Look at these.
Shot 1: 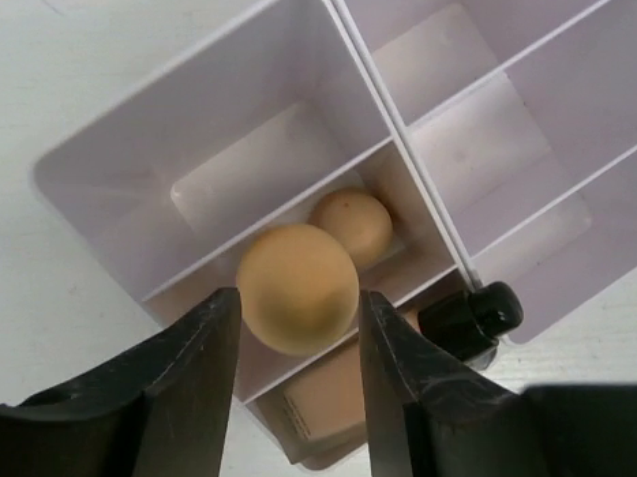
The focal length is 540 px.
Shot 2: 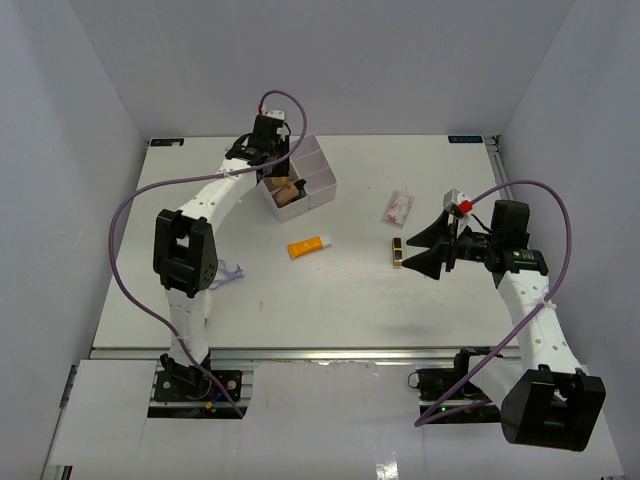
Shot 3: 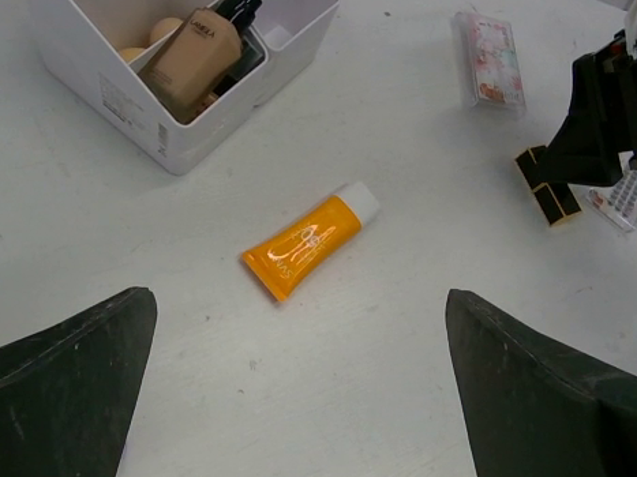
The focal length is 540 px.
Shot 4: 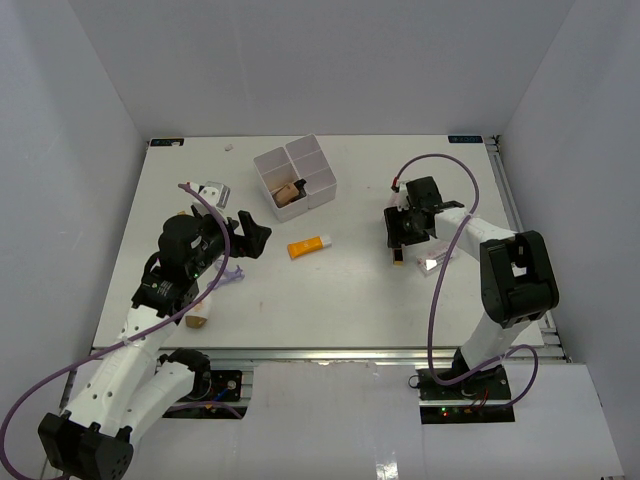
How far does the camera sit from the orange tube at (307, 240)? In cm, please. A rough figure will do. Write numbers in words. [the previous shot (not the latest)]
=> forty centimetres
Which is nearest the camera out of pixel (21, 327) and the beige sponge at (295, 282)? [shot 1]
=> the beige sponge at (295, 282)
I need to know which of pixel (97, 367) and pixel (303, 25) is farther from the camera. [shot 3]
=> pixel (303, 25)
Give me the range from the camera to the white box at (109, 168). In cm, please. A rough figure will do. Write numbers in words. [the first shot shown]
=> seventeen centimetres
